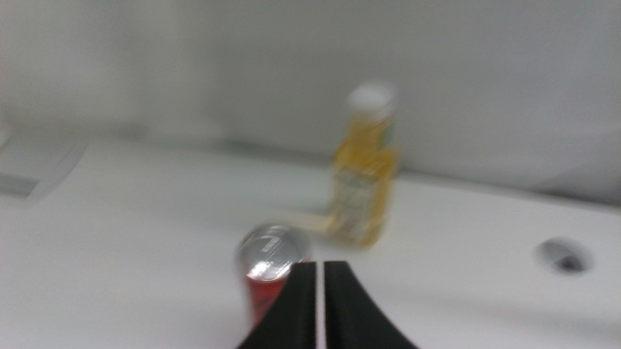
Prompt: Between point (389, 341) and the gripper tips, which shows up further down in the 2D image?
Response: point (389, 341)

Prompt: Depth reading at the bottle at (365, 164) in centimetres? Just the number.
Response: 44.0

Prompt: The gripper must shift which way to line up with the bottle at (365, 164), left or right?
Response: right

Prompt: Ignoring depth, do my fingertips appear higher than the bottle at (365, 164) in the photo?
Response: no

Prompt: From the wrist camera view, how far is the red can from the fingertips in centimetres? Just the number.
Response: 24.0

